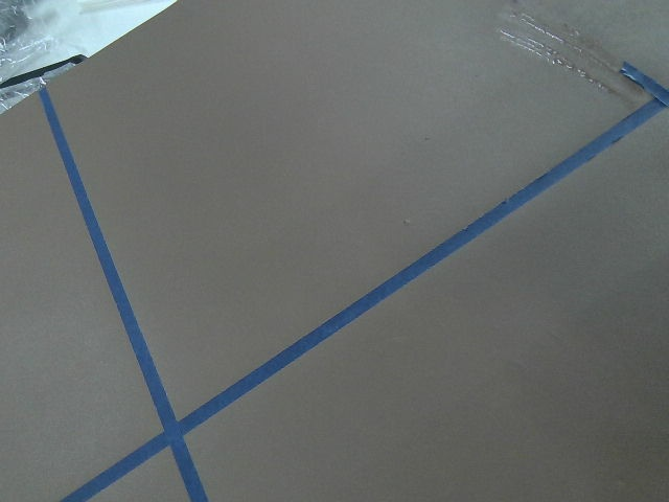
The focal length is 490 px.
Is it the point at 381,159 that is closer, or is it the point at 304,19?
the point at 381,159

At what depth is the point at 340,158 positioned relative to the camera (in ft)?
1.25

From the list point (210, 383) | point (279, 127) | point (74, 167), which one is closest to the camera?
point (210, 383)

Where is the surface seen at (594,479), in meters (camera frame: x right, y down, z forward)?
(0.136, 0.119, 0.254)

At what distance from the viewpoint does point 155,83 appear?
469 mm

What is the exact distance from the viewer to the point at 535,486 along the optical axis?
10.21 inches

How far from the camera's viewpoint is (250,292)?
13.77 inches

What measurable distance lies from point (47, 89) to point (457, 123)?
1.385 feet

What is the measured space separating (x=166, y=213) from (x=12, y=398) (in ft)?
0.58

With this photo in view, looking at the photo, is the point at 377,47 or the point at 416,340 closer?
the point at 416,340

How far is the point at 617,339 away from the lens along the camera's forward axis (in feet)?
0.92

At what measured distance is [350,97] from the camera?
1.322 ft

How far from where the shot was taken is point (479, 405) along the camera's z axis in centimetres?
28.3

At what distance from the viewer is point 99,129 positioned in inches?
18.13

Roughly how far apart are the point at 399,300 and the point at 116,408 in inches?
8.24

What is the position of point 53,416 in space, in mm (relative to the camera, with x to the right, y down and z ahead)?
(-201, 116, 346)

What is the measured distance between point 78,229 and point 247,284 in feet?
0.56

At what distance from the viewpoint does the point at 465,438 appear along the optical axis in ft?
0.91

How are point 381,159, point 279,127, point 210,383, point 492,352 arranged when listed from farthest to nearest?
1. point 279,127
2. point 381,159
3. point 210,383
4. point 492,352

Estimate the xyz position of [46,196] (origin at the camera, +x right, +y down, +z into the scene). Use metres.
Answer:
(-0.262, -0.052, 0.440)

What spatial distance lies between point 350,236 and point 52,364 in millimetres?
243

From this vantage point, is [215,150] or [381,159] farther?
[215,150]

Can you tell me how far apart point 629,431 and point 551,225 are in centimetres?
12.9
